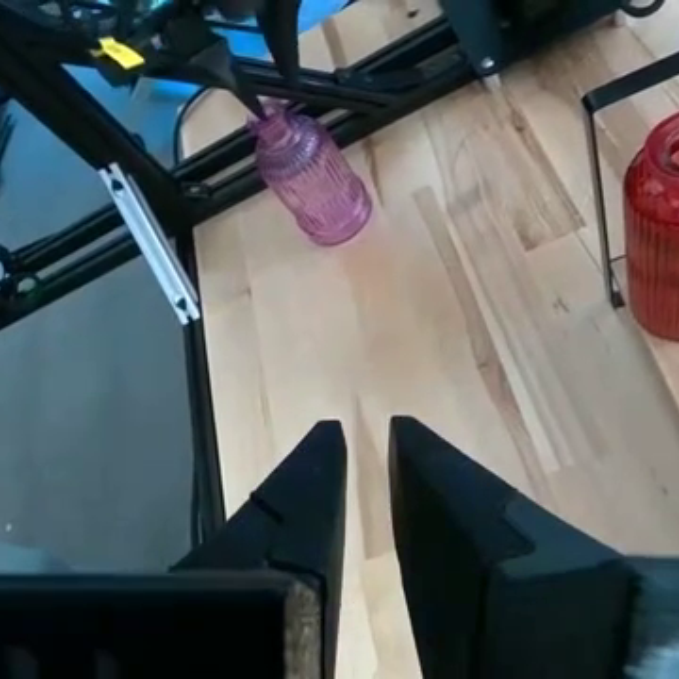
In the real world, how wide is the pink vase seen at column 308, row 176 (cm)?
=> 5.7
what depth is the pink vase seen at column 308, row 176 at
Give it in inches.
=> 18.0
